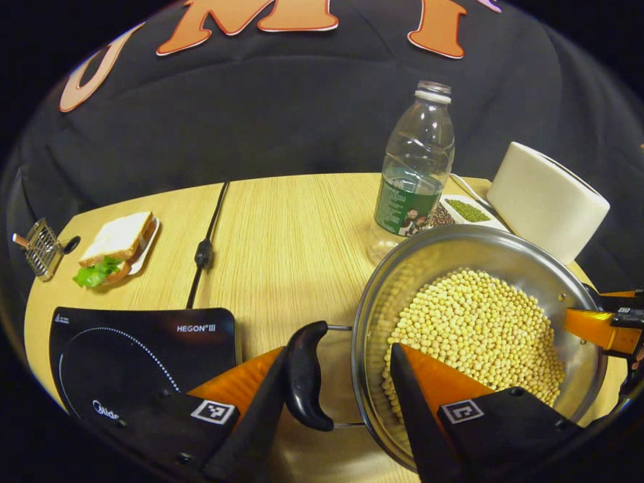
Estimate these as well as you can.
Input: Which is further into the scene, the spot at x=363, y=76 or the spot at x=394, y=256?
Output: The spot at x=363, y=76.
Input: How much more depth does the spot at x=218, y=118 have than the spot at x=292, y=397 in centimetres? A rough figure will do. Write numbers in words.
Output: Twenty-nine centimetres.
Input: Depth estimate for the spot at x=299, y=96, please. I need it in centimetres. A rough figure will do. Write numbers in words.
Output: Thirty-seven centimetres.
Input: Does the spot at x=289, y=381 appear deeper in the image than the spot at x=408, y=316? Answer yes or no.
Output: No.
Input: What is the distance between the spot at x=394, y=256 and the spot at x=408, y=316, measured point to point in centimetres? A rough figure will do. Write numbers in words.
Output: Seven centimetres.
